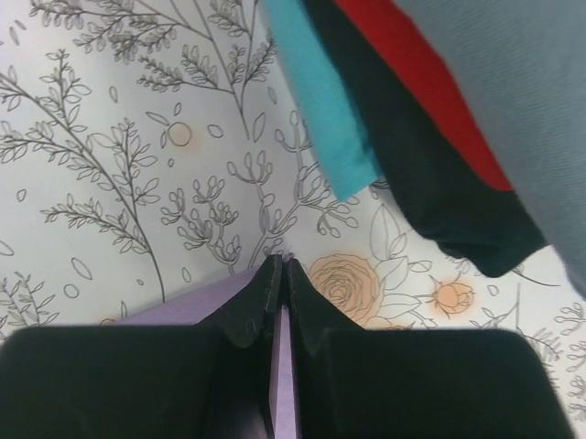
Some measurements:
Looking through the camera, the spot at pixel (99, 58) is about 131 millimeters away.
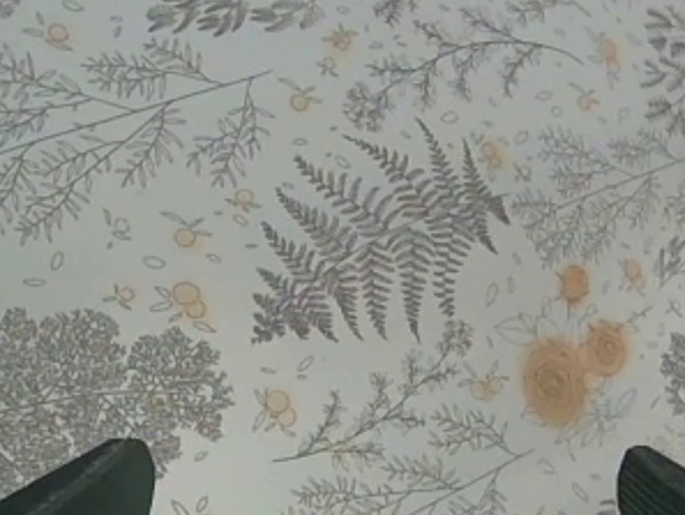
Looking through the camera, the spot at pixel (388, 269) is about 429 millimeters away.
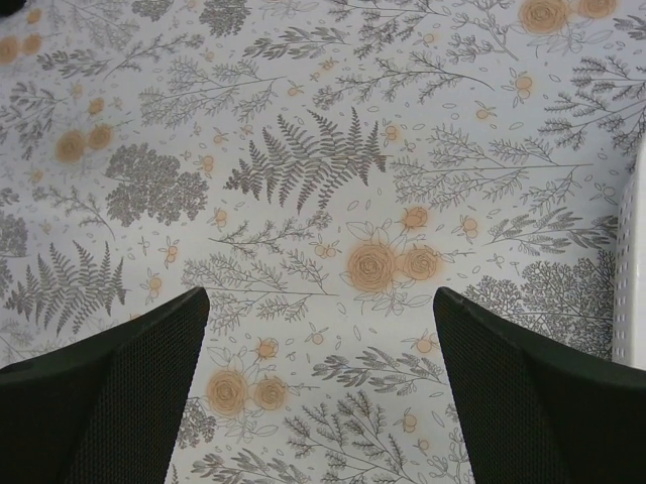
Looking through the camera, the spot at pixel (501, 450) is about 95 millimeters away.
